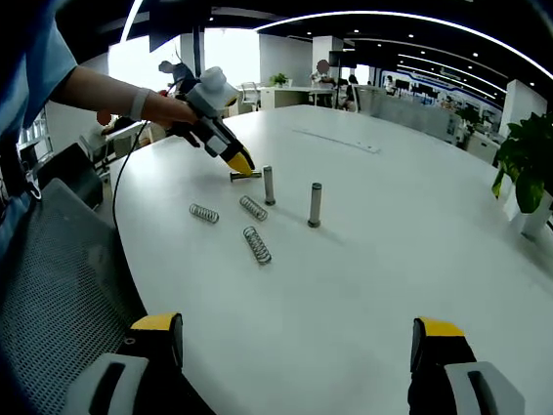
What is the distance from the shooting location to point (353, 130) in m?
0.686

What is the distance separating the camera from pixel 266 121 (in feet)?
2.612

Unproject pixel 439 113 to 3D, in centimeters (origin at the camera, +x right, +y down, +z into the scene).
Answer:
(79.6, -49.2, 71.9)

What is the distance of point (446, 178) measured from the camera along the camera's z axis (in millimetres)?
392

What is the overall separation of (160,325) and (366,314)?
0.553 ft

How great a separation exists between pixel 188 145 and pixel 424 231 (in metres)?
0.668

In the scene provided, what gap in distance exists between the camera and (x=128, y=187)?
400mm

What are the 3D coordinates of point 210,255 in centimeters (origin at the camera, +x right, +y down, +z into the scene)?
(-7.9, 5.6, 23.2)

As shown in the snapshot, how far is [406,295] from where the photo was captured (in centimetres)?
17.0

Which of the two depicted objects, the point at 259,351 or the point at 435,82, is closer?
the point at 259,351

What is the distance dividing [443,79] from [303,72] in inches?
151.14

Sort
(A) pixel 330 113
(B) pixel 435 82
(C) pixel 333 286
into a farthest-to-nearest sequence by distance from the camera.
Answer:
(B) pixel 435 82, (A) pixel 330 113, (C) pixel 333 286

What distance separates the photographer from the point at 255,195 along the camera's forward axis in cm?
33.3

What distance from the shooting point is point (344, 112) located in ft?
3.333

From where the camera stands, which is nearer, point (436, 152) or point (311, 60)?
point (436, 152)

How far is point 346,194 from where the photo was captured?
32.8 centimetres

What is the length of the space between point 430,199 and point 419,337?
0.337m

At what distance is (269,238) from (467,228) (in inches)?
13.23

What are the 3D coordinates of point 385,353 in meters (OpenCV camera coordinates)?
(0.091, 0.124, 0.125)

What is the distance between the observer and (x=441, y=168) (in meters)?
0.443

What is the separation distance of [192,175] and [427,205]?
0.466 meters

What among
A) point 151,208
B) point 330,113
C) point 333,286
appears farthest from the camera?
point 330,113
